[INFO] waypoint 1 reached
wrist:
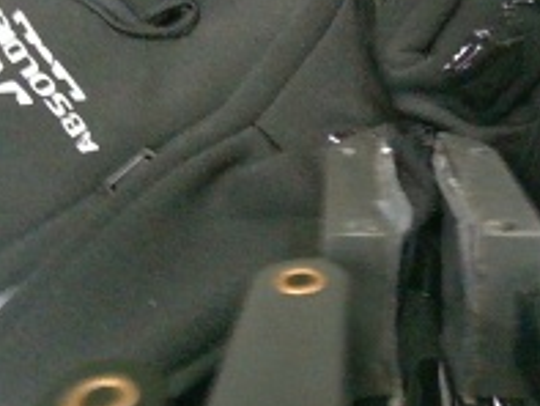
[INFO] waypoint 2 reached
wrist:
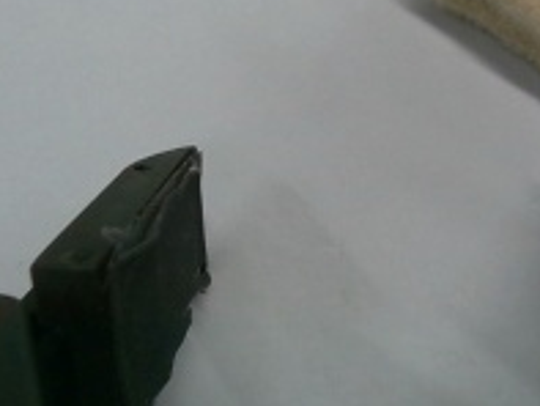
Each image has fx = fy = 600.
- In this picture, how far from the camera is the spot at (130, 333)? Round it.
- about 7 centimetres
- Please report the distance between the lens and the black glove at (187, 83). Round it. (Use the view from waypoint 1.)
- about 13 centimetres
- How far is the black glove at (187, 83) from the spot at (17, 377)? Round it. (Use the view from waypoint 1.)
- about 6 centimetres
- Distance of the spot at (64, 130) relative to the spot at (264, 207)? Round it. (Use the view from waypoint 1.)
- about 5 centimetres
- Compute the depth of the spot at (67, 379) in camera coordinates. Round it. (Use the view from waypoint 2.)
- about 7 centimetres
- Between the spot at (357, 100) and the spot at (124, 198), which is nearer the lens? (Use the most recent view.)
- the spot at (124, 198)
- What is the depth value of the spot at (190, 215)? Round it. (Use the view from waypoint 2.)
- about 9 centimetres
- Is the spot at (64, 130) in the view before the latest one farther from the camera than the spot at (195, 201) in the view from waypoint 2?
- yes
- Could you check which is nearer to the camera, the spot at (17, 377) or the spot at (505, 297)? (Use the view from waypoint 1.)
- the spot at (505, 297)
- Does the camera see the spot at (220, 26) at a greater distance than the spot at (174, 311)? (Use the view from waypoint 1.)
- yes
